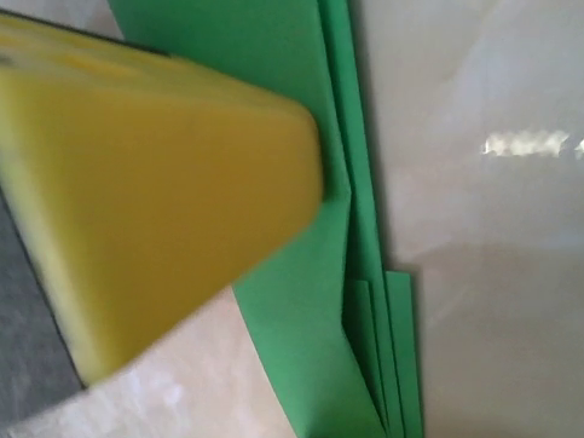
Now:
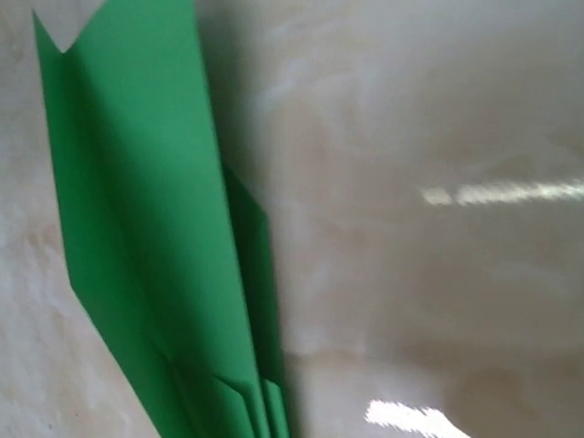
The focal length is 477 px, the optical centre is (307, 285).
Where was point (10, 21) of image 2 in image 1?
out of view
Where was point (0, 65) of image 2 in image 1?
out of view
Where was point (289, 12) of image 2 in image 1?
out of view
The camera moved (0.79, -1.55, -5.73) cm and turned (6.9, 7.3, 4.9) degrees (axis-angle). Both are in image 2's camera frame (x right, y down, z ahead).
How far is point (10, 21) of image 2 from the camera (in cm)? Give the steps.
Match in image 1: out of view, so can't triangulate
Estimated depth ≈ 18.6 cm
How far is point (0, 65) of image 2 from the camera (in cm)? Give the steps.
Match in image 1: out of view, so can't triangulate
Estimated depth ≈ 19.9 cm
